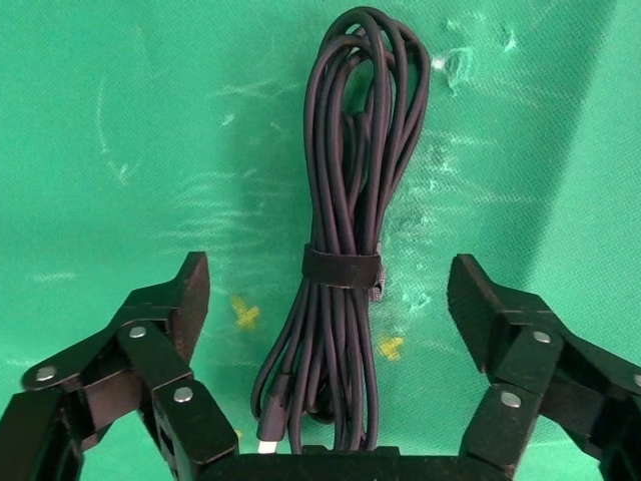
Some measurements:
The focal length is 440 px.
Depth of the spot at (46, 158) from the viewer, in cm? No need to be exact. 17 cm.
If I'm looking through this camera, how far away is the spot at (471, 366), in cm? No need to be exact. 19 cm.
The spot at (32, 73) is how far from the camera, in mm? 166 mm.
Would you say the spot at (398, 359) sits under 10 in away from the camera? Yes.
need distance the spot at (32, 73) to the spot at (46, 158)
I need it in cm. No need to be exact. 3 cm.
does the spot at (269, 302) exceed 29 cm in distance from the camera No.
